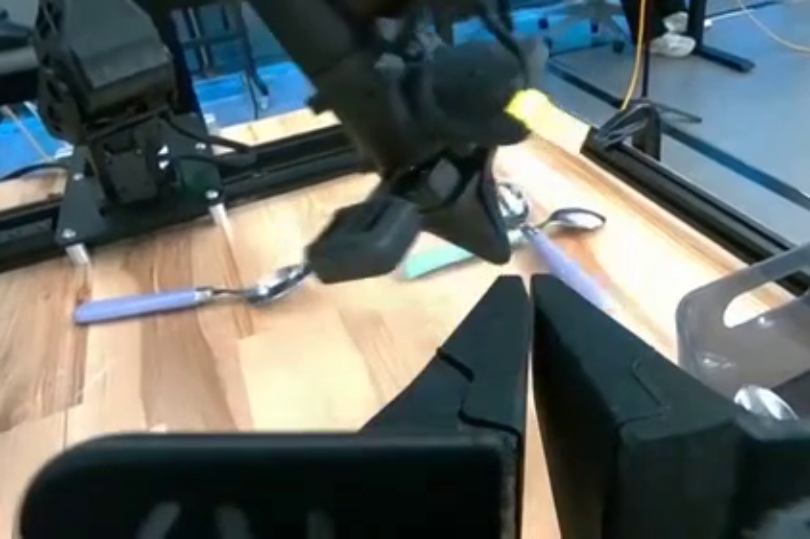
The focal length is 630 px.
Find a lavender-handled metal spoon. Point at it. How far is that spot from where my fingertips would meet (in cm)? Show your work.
Where the fingertips would meet: at (529, 299), depth ≈ 10.9 cm
Lavender-handled metal spoon: at (125, 307), depth ≈ 41.7 cm
Forward = object depth - fingertip depth = 41.7 - 10.9 = 30.8 cm
Right of the fingertips ≈ -24.1 cm
Down from the fingertips ≈ 5.9 cm
Total distance = sqrt(forward^2 + right^2 + down^2) = sqrt(30.8^2 + (-24.1)^2 + 5.9^2) = 39.6 cm
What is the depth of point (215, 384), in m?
0.360
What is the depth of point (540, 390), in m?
0.088
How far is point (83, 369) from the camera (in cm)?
37.7
